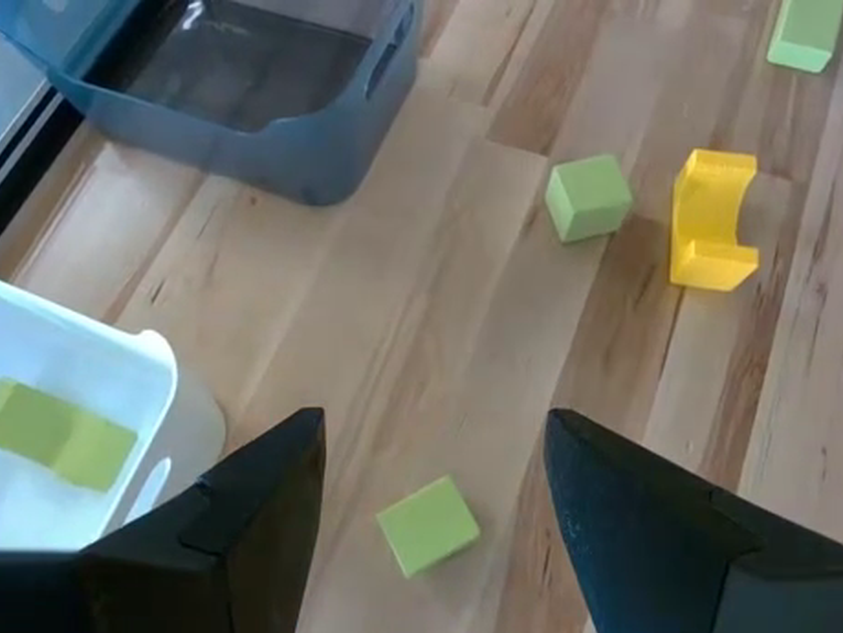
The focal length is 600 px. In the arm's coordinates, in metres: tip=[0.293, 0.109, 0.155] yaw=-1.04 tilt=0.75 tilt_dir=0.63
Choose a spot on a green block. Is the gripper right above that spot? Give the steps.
Green block: at (55, 435)
Where the gripper would land: (451, 520)
Offset right in the picture ~ -0.183 m
Offset up in the picture ~ 0.039 m
Picture right, in the arm's axes = (cos(yaw), sin(yaw)) = (cos(-1.04), sin(-1.04)) = (0.506, -0.862)
Picture up, in the arm's axes = (-sin(yaw), cos(yaw)) = (0.862, 0.506)
Move = offset right * picture right + offset up * picture up = -0.183 * (0.506, -0.862) + 0.039 * (0.862, 0.506) = (-0.059, 0.177) m
Goal = tip + move = (0.293, 0.109) + (-0.059, 0.177) = (0.234, 0.286) m
Length of the move = sqrt((-0.059)**2 + 0.177**2) = 0.187 m
Lined up (within 0.02 m)? 0.187 >= 0.02, so no
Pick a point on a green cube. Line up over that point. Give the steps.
Green cube: at (426, 525)
Where the gripper would land: (451, 520)
Offset right in the picture ~ -0.011 m
Offset up in the picture ~ -0.001 m
Picture right, in the arm's axes = (cos(yaw), sin(yaw)) = (cos(-1.04), sin(-1.04)) = (0.506, -0.862)
Picture up, in the arm's axes = (-sin(yaw), cos(yaw)) = (0.862, 0.506)
Move = offset right * picture right + offset up * picture up = -0.011 * (0.506, -0.862) + (-0.001) * (0.862, 0.506) = (-0.006, 0.009) m
Goal = tip + move = (0.293, 0.109) + (-0.006, 0.009) = (0.287, 0.118) m
Length of the move = sqrt((-0.006)**2 + 0.009**2) = 0.011 m
Lined up before the move (within 0.02 m)? 0.011 < 0.02, so yes
